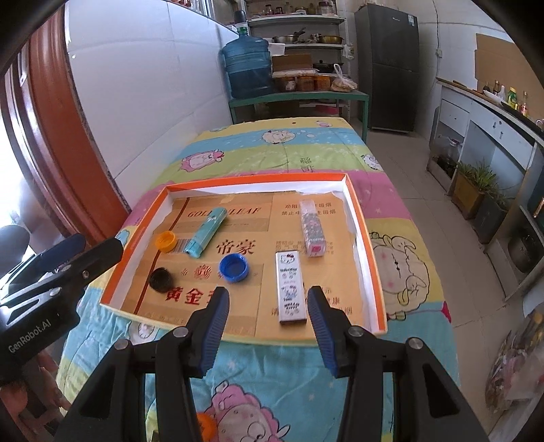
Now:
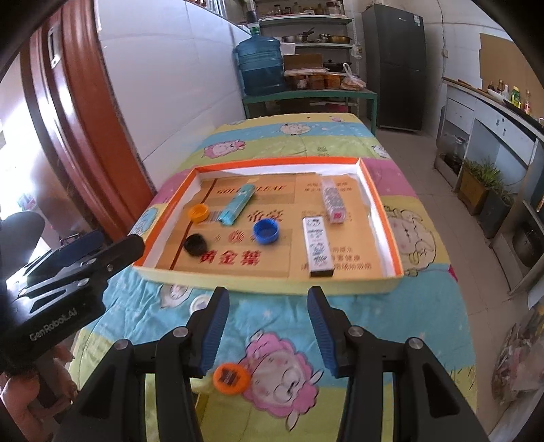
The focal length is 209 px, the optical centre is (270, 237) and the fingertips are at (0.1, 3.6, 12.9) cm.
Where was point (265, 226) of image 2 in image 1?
[233, 262]
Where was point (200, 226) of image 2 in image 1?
[168, 256]
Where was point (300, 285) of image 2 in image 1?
[268, 335]
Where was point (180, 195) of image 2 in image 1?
[149, 218]
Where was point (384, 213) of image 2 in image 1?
[370, 244]
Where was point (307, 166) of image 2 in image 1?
[286, 184]
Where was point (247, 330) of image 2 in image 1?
[212, 380]
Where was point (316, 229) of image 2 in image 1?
[289, 267]
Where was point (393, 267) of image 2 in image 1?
[377, 316]
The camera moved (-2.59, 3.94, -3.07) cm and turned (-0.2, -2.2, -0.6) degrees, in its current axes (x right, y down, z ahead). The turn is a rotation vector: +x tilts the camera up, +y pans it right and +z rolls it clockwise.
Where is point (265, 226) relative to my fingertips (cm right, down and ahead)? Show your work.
In image 1: (233, 262)
Lens distortion: small
With the camera's turn undone = (233, 262) rotated by (0.2, 2.2, 0.6) degrees = (241, 261)
Parallax in y = 261 − 226 = 35 px
Pixels from centre = 261 − 237 = 24 px
Depth = (focal length × move down − pixels from centre × move ahead) ÷ parallax = (209 × 3.94 − 24 × (-3.07)) ÷ 35 = (823.46 − (-73.68)) ÷ 35 = 897.14 ÷ 35 = 25.6 cm
Right of the camera = (x − centre x) × depth ÷ focal length = (265 − 270) × 25.6 ÷ 209 = -0.6 cm
Down from the camera = (y − centre y) × depth ÷ focal length = (226 − 237) × 25.6 ÷ 209 = -1.3 cm
Offset = (right, down, depth) − fingertips = (-0.6, -1.3, 25.6) − (0.1, 3.6, 12.9) = (-0.7, -4.9, 12.7) cm
Between the fingers? no
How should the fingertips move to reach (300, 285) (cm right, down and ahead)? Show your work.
In image 1: (268, 335)
Lens distortion: too large to triangulate
Depth by eye ≈ 18.5 cm
Right of the camera ≈ 2.7 cm
Down from the camera ≈ 4.4 cm
Offset = (right, down, depth) − fingertips = (2.7, 4.4, 18.5) − (0.1, 3.6, 12.9) = (2.6, 0.8, 5.6) cm
Between the fingers? no
